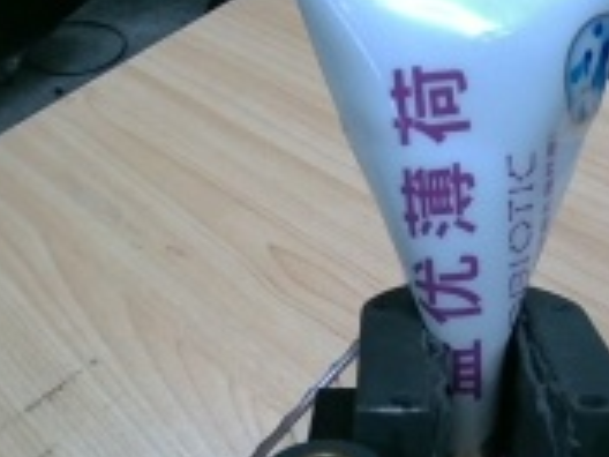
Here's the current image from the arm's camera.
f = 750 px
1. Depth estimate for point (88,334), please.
29.2cm
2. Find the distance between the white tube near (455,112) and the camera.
7.4cm
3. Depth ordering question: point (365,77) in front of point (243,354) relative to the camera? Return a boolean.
true
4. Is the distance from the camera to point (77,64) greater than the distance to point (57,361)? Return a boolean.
true
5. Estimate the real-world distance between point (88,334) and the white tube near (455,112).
24.4cm
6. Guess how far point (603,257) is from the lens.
28.5cm
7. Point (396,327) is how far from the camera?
8.9cm
